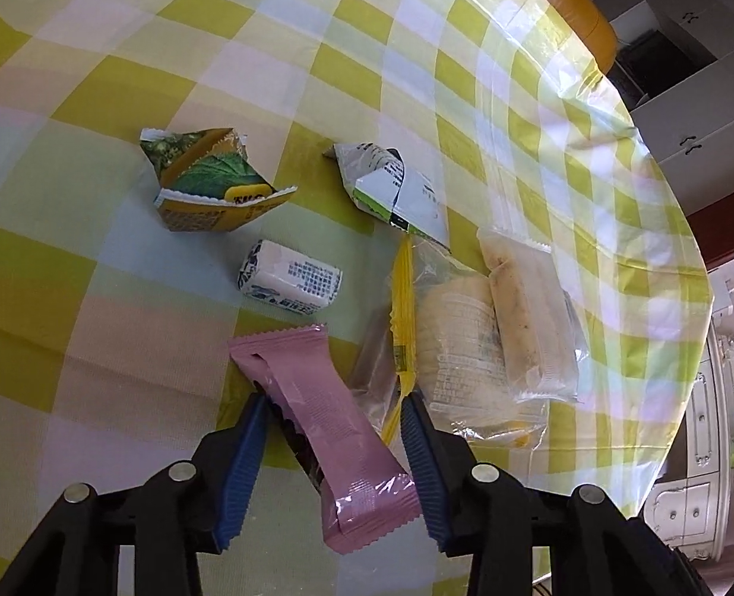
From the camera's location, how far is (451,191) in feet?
0.810

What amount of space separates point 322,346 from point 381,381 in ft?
0.099

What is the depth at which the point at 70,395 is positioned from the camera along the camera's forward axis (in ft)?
0.276

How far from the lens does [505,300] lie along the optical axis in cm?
14.7

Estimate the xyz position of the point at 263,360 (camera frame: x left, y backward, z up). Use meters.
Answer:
(0.035, -0.121, -0.021)

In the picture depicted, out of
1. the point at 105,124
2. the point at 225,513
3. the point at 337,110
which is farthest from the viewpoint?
the point at 337,110

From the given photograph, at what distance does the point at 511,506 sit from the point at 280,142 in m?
0.177

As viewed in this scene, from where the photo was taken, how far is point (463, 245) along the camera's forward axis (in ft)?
0.755

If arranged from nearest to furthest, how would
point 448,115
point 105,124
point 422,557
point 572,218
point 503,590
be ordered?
point 503,590 < point 105,124 < point 422,557 < point 448,115 < point 572,218

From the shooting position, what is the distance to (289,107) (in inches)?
7.16

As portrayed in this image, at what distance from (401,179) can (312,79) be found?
11.3 cm

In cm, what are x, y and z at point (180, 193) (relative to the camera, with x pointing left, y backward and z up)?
(5.3, -9.2, 3.1)

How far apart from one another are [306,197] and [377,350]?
78 millimetres

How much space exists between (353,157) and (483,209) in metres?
0.136

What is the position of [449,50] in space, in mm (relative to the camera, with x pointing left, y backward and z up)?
(-95, -324, 268)

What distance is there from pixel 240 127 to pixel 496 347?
0.156m

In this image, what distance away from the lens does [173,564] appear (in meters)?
0.045

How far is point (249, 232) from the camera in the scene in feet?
0.465

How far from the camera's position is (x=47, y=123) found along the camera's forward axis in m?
0.098

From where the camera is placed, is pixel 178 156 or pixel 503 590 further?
pixel 178 156

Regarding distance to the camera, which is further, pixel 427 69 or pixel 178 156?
pixel 427 69

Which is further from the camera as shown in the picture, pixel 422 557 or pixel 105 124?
pixel 422 557

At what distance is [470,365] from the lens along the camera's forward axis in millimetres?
136
